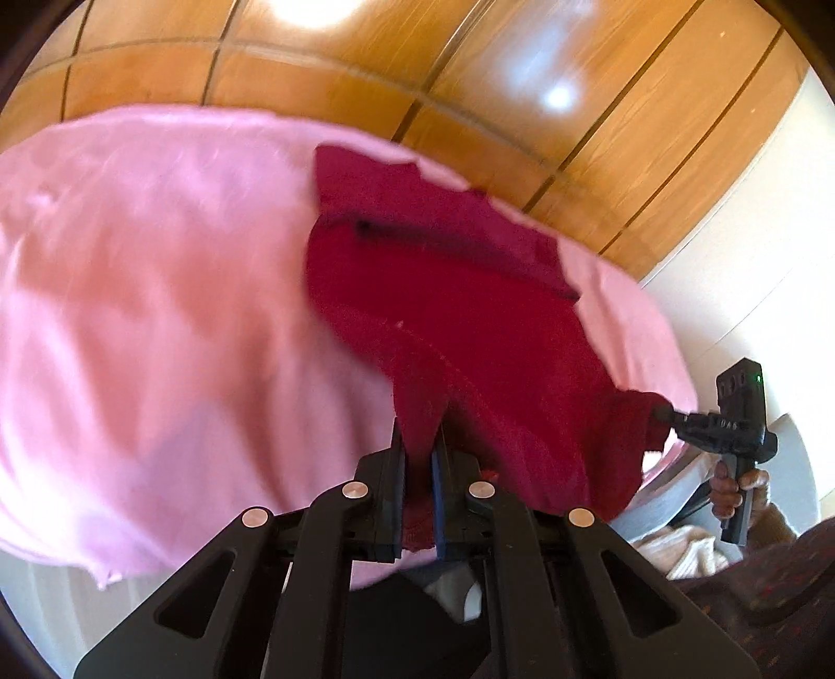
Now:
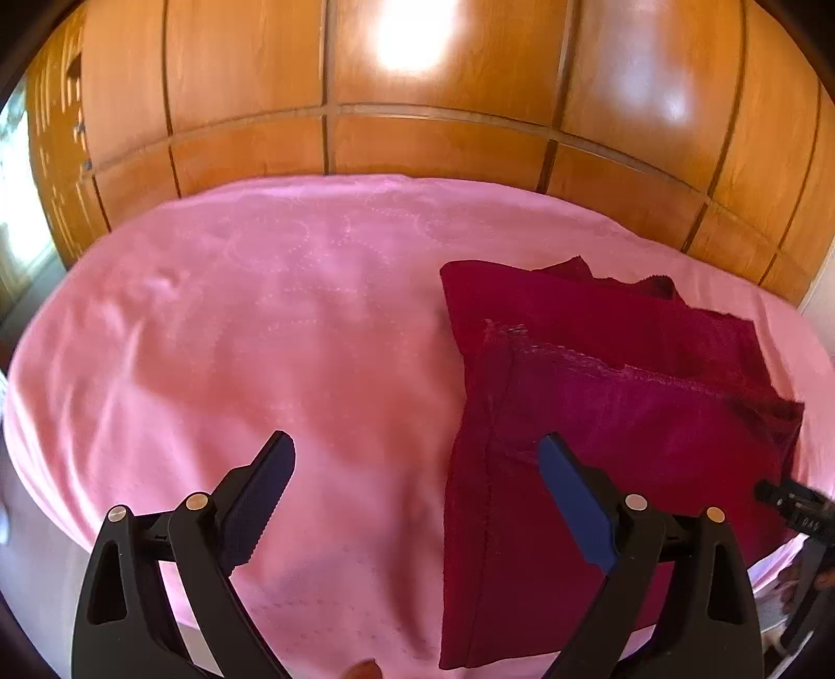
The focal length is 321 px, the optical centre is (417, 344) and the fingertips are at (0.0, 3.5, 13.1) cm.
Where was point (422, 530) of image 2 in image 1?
[276, 389]
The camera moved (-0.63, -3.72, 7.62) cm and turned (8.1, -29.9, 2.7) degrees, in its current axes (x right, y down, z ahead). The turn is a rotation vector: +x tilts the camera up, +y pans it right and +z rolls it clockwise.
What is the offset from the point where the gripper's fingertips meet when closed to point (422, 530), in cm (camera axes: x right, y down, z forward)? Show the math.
Same point in image 1: (276, 389)
Lens distortion: too large to triangulate
Depth by eye ≈ 15.4 cm
Right of the camera ≈ 0.3 cm
Down from the camera ≈ 10.1 cm
From the fingertips = (right, down, depth) - fingertips = (0.3, 10.1, 15.4) - (0.0, 3.5, 13.1) = (0.3, 6.6, 2.3) cm
Is that point where the fingertips would close? no
